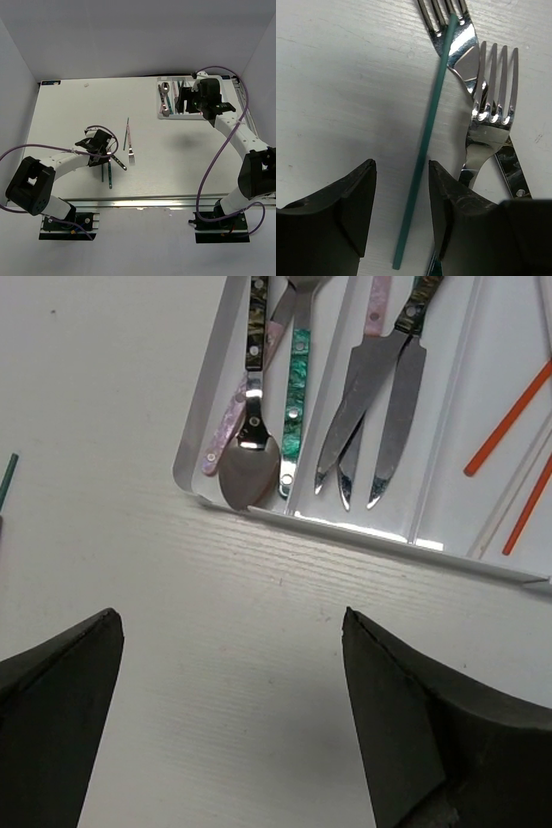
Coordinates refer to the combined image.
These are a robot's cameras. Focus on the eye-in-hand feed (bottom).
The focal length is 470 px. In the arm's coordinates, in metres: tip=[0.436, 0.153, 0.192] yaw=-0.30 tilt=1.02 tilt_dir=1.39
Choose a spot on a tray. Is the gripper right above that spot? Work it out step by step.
Tray: pixel (456, 456)
Spot straight below the gripper: (293, 625)
Gap right in the picture ~ 0.107 m
Gap up in the picture ~ 0.110 m
Picture right, in the arm's axes = (cos(yaw), sin(yaw)) = (cos(-0.30), sin(-0.30)) = (0.955, -0.296)
Picture up, in the arm's axes = (-sin(yaw), cos(yaw)) = (0.296, 0.955)
Move = gap right * picture right + gap up * picture up = 0.107 * (0.955, -0.296) + 0.110 * (0.296, 0.955) = (0.135, 0.073) m
New position = tip + move = (0.436, 0.153) + (0.135, 0.073) = (0.571, 0.226) m
Length of the move = sqrt(0.135**2 + 0.073**2) = 0.153 m
Lined up (within 0.02 m)? 0.153 >= 0.02, so no
